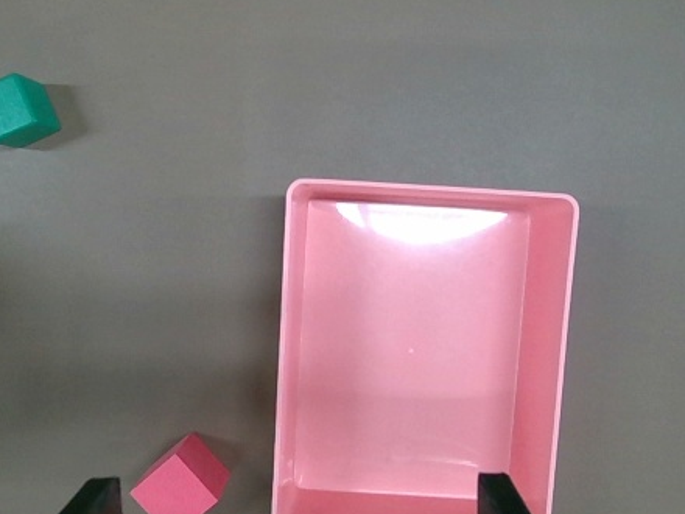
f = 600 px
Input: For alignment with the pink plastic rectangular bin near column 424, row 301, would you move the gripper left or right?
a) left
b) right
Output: b
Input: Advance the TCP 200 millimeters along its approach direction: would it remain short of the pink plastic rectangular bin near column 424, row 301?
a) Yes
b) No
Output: a
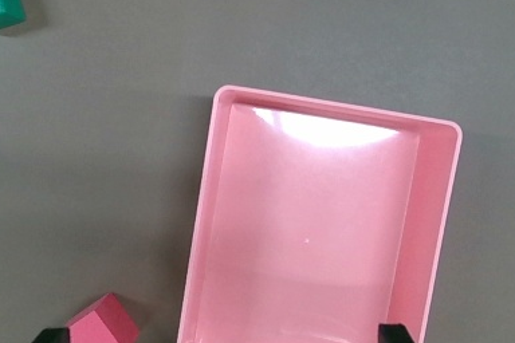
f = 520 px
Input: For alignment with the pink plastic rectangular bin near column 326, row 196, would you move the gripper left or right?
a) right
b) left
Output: a
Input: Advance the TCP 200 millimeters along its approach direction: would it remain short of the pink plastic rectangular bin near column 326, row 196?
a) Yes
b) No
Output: a
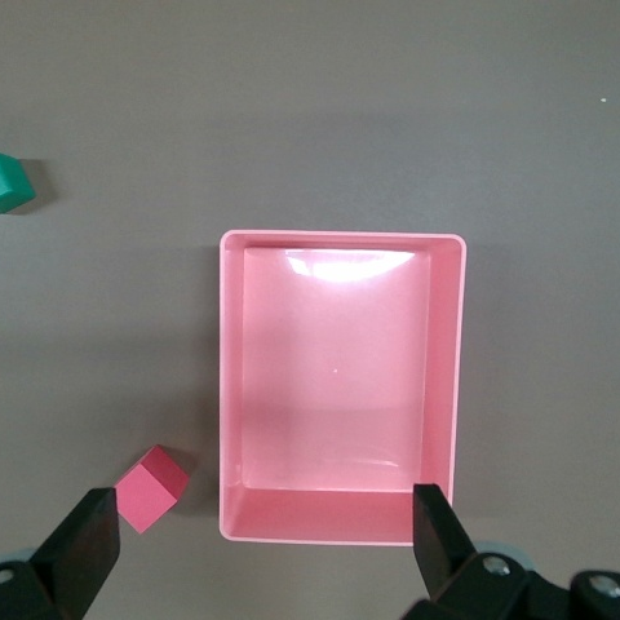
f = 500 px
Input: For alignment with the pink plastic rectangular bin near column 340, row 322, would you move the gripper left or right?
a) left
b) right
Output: b
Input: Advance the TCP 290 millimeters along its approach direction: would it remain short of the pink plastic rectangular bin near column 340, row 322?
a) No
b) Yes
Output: b
